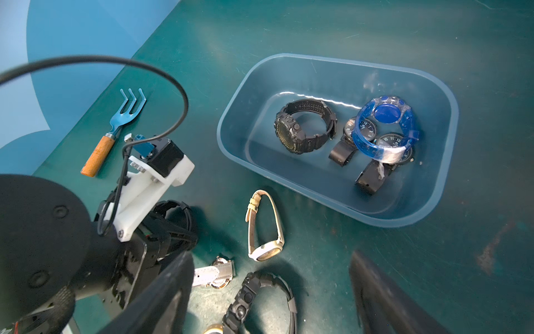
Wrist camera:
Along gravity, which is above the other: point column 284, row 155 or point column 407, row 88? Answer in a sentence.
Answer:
Point column 407, row 88 is higher.
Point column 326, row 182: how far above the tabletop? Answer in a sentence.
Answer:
It's 0 millimeters up.
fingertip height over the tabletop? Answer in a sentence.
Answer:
The drop is 147 millimeters.
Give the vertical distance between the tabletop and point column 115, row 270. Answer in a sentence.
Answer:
Its height is 108 millimeters.
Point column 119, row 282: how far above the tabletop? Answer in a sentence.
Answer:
Its height is 102 millimeters.
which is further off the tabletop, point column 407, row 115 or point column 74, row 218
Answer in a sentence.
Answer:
Point column 74, row 218 is higher.
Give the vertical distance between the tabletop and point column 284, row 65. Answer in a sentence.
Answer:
It's 56 millimeters up.
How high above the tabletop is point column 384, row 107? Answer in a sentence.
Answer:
Its height is 34 millimeters.
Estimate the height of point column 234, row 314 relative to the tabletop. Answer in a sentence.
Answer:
It's 51 millimeters up.
